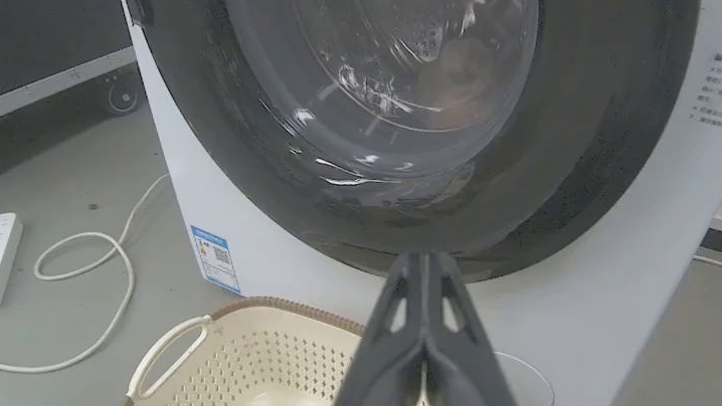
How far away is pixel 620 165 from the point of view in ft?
1.03

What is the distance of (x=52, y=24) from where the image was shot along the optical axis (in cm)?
113.0

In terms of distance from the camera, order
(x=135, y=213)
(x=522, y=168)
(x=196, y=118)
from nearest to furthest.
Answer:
1. (x=522, y=168)
2. (x=196, y=118)
3. (x=135, y=213)

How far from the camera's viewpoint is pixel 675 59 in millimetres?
268

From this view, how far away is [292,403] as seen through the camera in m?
0.65

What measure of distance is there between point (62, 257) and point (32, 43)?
0.49 m

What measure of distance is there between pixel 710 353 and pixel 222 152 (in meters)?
0.76

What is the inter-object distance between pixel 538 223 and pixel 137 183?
97.6 cm

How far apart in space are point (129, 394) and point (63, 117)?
1.17m

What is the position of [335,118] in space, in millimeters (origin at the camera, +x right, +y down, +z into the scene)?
(-27, -90, 537)

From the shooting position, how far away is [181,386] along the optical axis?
560 millimetres

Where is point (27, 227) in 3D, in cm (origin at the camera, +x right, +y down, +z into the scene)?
(-64.5, 4.9, 100.4)

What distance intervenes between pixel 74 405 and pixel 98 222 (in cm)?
43.4

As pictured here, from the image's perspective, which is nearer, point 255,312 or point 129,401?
point 129,401

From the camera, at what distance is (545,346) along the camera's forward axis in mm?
496

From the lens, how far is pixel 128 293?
0.83 m

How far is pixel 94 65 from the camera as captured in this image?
4.068ft

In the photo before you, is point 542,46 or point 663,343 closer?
point 542,46

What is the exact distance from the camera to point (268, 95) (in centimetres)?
53.6

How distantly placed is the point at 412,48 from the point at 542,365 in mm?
356

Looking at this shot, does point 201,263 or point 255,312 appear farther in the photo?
point 201,263

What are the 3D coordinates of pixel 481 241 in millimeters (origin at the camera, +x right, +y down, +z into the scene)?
(102, 33, 414)

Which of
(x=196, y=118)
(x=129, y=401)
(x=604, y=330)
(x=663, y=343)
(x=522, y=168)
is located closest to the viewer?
(x=522, y=168)
